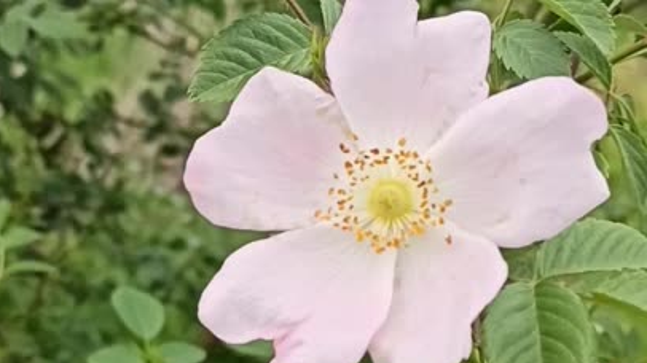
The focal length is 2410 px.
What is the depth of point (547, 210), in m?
0.262
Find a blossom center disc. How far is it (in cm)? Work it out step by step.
Location: (384, 196)
Edges: (329, 190), (450, 206)
Size in the image = √((450 − 329)² + (206 − 190)²) = 122 px
Real size ≈ 1.5 cm
Depth = focal length × real size / size in the image = 2410 × 1.5 / 122 = 29.6 cm
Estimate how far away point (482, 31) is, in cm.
26.8
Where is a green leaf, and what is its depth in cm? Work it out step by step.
Location: (249, 54)
Edges: (190, 85), (306, 27)
Size in the image = √((306 − 190)² + (85 − 27)²) = 130 px
Real size ≈ 1.5 cm
Depth = focal length × real size / size in the image = 2410 × 1.5 / 130 = 27.8 cm
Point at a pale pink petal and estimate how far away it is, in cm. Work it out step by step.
Location: (301, 300)
Edges: (199, 306), (391, 295)
Size in the image = √((391 − 199)² + (306 − 295)²) = 192 px
Real size ≈ 2.2 cm
Depth = focal length × real size / size in the image = 2410 × 2.2 / 192 = 27.6 cm
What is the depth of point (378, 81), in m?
0.275
